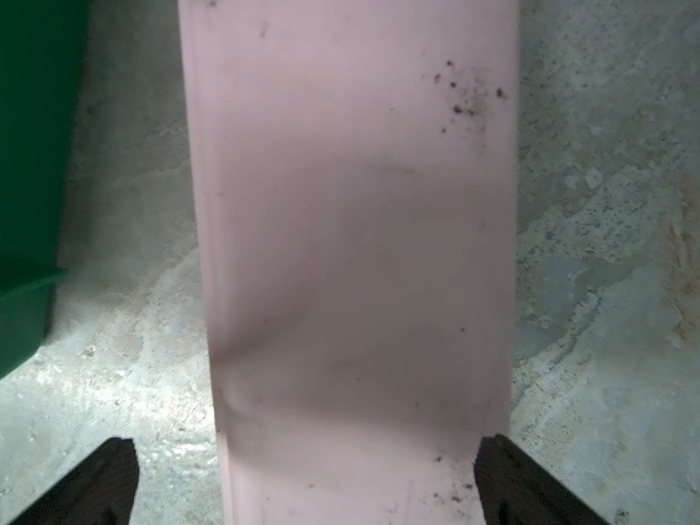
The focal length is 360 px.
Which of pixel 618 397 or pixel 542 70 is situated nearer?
pixel 542 70

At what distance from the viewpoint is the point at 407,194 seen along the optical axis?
0.316 ft

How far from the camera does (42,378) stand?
0.395 feet

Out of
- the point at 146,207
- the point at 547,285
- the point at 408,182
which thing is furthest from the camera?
the point at 547,285

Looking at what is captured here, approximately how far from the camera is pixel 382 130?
3.64 inches

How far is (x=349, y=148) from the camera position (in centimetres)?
9.2

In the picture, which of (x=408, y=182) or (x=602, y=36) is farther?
(x=602, y=36)

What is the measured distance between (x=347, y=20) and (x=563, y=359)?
132mm

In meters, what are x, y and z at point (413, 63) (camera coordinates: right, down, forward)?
(0.015, -0.046, 0.091)

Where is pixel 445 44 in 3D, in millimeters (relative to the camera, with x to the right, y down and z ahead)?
(23, -50, 92)

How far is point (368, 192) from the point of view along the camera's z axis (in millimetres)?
94

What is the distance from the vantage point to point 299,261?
94 millimetres

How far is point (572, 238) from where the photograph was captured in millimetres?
140

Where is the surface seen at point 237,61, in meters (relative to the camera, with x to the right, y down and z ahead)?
(-0.028, -0.046, 0.085)

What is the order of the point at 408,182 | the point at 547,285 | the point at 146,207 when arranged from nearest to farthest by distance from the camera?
the point at 408,182 → the point at 146,207 → the point at 547,285

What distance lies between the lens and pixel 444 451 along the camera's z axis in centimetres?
11.0

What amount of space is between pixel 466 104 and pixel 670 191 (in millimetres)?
93

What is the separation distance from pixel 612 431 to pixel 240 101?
0.174 m

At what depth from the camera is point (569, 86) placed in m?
0.131

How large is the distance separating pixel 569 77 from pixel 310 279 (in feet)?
0.354

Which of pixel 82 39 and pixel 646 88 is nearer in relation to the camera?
pixel 82 39

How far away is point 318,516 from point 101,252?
4.28 inches

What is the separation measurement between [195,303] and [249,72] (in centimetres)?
7.7
